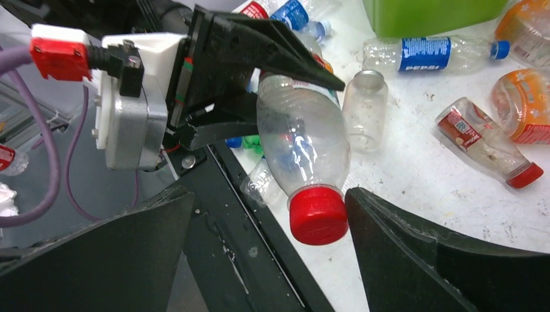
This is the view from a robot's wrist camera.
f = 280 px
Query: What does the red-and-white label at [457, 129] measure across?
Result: 3.1 centimeters
